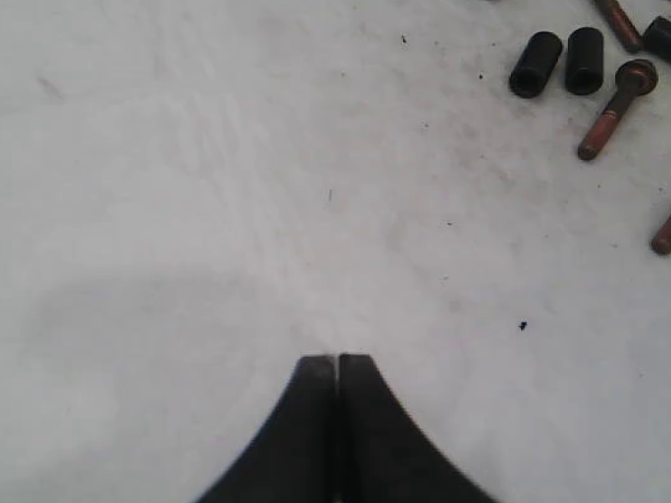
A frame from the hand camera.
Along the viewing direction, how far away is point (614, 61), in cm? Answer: 31.5
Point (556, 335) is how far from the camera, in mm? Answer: 232
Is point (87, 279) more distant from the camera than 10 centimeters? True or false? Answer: True.
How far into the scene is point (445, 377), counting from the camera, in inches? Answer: 8.5
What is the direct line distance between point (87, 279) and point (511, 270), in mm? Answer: 157
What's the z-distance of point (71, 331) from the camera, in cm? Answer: 19.7
